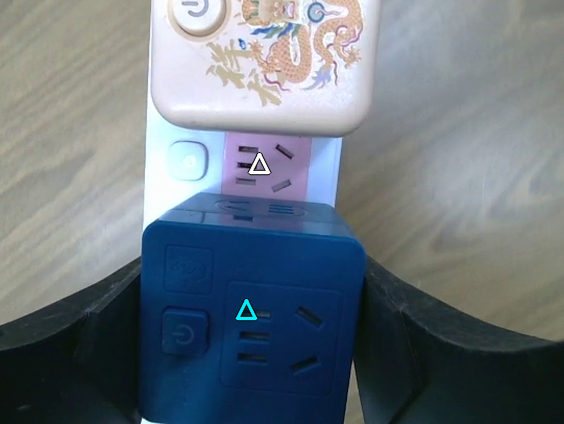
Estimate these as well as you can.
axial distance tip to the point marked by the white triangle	0.030 meters
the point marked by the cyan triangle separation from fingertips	0.044 meters
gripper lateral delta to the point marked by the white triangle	right by 0.002 meters
